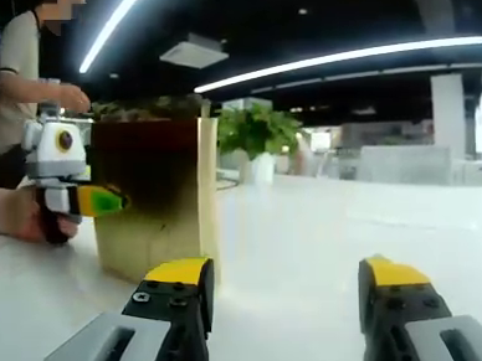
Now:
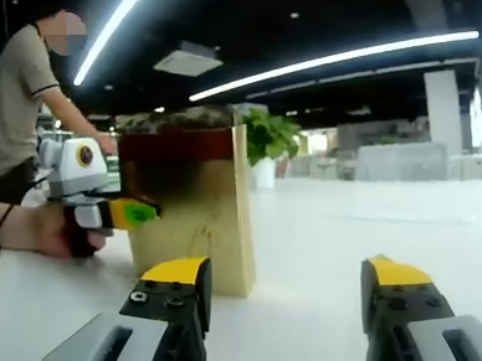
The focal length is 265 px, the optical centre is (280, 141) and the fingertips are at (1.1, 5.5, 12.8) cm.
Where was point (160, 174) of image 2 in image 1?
[127, 162]
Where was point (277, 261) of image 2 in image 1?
[266, 260]
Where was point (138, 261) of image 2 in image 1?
[102, 250]
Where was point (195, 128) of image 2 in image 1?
[163, 117]
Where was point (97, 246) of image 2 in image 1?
[68, 233]
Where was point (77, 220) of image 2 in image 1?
[47, 203]
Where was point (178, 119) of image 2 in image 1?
[150, 107]
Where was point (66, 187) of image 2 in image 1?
[41, 170]
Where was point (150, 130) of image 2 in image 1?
[122, 118]
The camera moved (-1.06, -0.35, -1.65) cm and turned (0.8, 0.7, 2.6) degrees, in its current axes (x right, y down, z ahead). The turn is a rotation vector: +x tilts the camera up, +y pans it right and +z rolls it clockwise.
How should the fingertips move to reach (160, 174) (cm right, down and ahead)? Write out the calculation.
Same point in image 1: (127, 162)
Lens distortion: too large to triangulate
Depth by eye ≈ 21.9 cm
Right of the camera ≈ -10.8 cm
Down from the camera ≈ 2.9 cm
Offset = (right, down, depth) - fingertips = (-10.8, 2.9, 21.9) - (1.1, 5.5, 12.8) = (-11.9, -2.6, 9.1) cm
If I closed now, would that point be between the fingertips? no
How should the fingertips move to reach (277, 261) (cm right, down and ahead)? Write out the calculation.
Same point in image 1: (266, 260)
Lens distortion: small
Corrected for the turn = (266, 260) rotated by (-0.8, -0.7, -2.6) degrees = (268, 265)
Disparity in x = 268 - 277 = -9 px, too small to triangulate
Depth by eye ≈ 30.0 cm
Right of the camera ≈ -0.4 cm
Down from the camera ≈ 14.6 cm
Offset = (right, down, depth) - fingertips = (-0.4, 14.6, 30.0) - (1.1, 5.5, 12.8) = (-1.5, 9.1, 17.2) cm
If I closed now, would that point be between the fingertips? no
